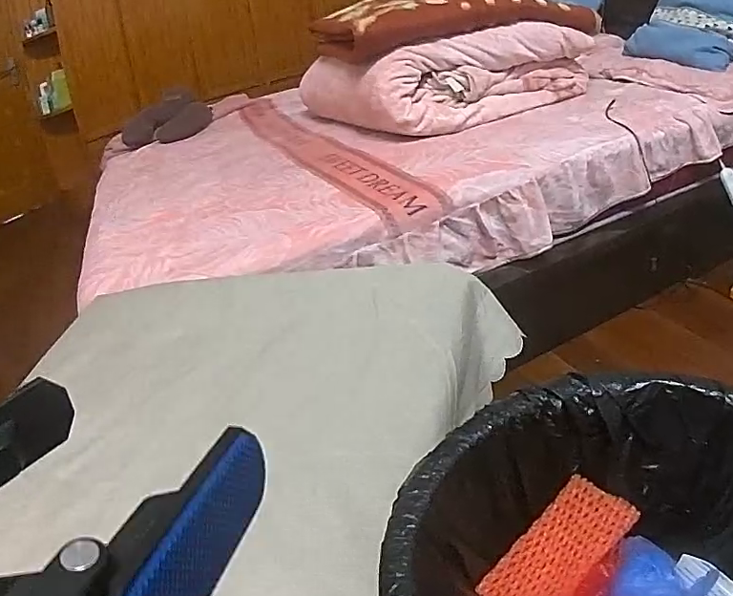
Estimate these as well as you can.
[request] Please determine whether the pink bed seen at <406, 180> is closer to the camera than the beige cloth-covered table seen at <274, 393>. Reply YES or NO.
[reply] NO
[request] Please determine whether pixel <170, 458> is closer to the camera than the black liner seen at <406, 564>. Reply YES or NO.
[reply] NO
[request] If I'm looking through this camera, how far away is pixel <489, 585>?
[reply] Approximately 40 cm.
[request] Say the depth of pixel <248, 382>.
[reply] 59 cm or so.
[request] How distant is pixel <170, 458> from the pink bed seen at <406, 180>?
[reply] Around 80 cm, point to point.
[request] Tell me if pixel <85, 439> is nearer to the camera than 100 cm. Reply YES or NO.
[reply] YES
